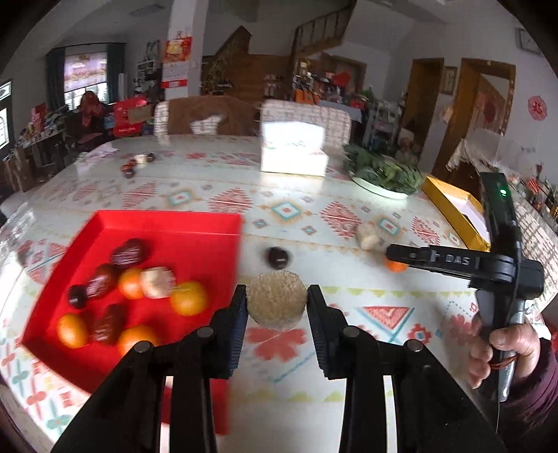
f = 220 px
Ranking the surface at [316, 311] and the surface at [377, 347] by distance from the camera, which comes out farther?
the surface at [316, 311]

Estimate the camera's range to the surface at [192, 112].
about 78.9 centimeters

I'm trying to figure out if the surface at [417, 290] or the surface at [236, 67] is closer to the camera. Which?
the surface at [417, 290]

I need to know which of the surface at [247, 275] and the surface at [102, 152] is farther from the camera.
the surface at [102, 152]

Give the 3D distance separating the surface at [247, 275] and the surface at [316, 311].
about 15.1 centimeters

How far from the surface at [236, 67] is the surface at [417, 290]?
about 435.0 centimeters

